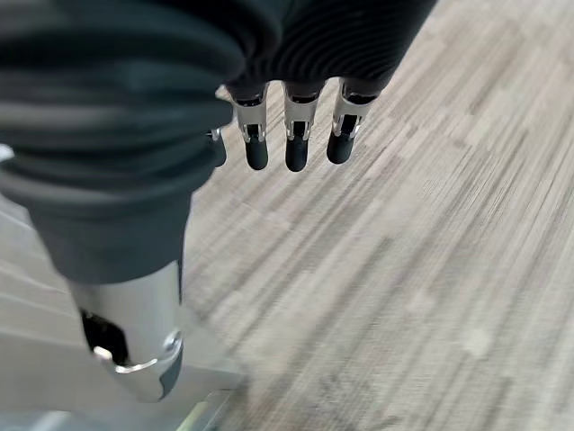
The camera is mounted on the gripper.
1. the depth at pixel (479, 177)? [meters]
0.637 m
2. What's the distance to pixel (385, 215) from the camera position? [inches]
24.6 in
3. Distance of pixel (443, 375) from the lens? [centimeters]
47.8 cm
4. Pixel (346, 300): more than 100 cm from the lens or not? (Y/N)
N
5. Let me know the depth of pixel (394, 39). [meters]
0.072 m
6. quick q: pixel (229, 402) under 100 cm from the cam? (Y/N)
Y
